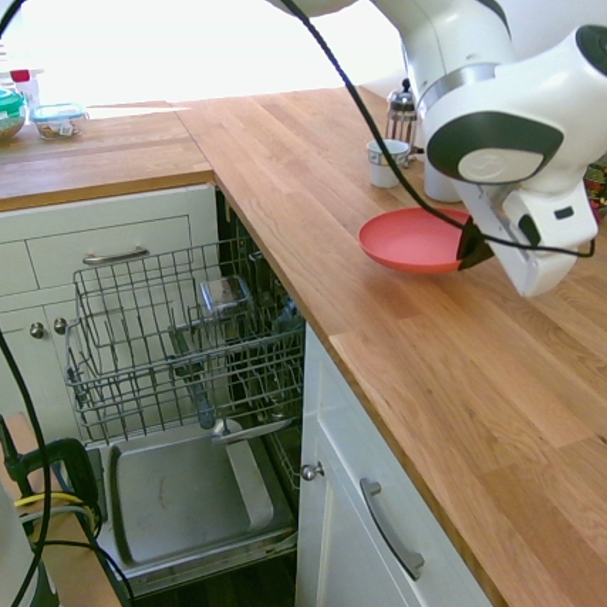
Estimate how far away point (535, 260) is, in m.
0.553
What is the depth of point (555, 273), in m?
0.561
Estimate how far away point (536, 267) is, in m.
0.556
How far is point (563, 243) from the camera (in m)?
0.527
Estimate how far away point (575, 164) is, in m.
0.487
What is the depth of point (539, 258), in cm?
54.6
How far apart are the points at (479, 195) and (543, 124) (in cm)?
18.7
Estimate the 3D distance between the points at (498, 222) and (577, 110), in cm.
18.5
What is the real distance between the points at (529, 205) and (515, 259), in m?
0.084
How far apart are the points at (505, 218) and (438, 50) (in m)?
0.207
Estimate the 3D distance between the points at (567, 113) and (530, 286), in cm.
20.0
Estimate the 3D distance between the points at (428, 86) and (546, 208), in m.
0.170
